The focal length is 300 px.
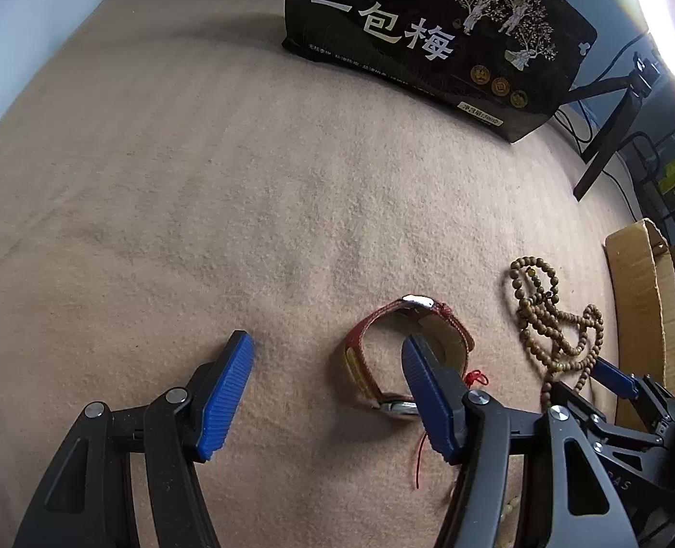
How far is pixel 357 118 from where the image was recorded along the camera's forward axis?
0.585ft

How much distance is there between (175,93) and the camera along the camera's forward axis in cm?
14.8

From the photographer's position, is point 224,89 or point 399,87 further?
point 399,87

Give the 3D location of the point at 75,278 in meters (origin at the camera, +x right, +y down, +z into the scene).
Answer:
(-0.128, 0.004, 0.103)

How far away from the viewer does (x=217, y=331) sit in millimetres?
119

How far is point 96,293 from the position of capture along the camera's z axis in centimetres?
10.6

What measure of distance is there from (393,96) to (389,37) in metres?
0.049

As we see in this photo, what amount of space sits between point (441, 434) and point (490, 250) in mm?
138

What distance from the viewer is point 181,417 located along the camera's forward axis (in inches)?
2.56

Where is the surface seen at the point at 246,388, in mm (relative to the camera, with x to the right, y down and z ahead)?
(-38, 49, 116)

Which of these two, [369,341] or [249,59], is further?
[249,59]

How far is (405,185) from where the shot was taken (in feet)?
0.559

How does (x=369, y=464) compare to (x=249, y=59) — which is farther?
(x=249, y=59)

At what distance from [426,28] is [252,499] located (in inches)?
11.94

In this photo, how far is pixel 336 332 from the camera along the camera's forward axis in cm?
13.4

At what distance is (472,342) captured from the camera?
0.438ft

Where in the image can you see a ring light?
(670,21)

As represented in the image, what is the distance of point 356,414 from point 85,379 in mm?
128
